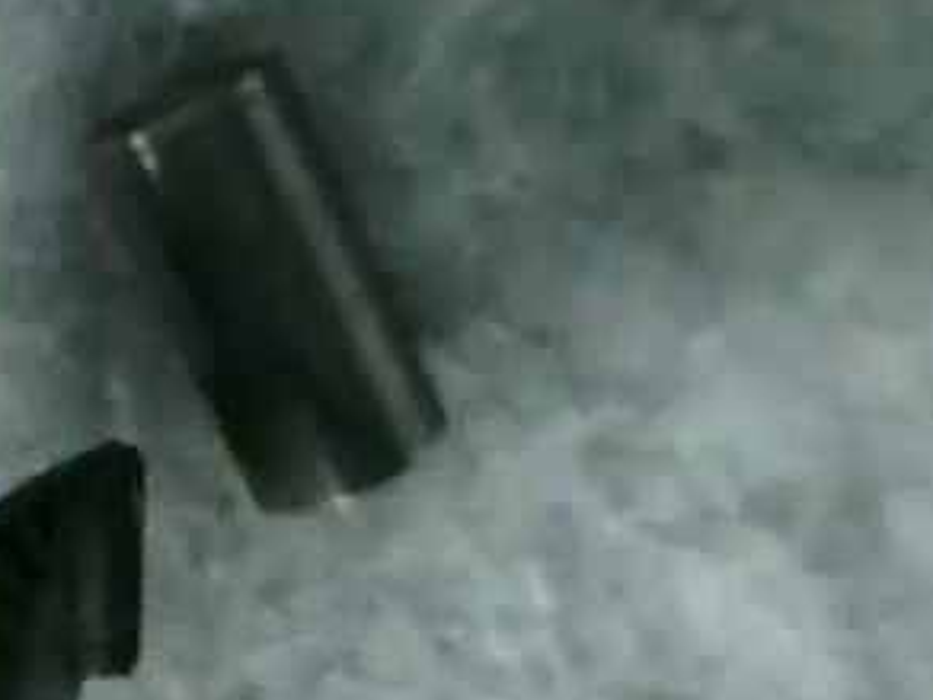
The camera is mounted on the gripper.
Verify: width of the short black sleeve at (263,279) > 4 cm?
no
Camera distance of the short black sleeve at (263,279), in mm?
113
